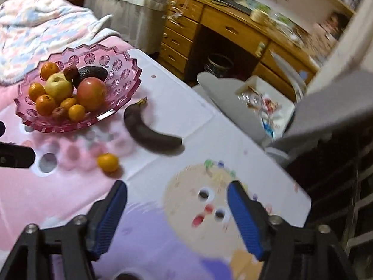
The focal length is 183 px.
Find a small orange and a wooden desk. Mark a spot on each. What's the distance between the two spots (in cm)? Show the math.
Small orange: pixel (107, 162), depth ≈ 27.4 cm
Wooden desk: pixel (224, 27), depth ≈ 98.1 cm
Difference in the image plane ≈ 83.1 cm
Depth difference = 98.1 - 27.4 = 70.7 cm
Distance = √(difference in the image plane² + depth difference²) = √(83.1² + 70.7²) = 109.1 cm
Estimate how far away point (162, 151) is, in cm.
33.7
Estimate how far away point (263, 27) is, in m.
0.868
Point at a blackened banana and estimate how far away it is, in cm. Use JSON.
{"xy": [150, 131], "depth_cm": 32.6}
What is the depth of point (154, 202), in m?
0.278
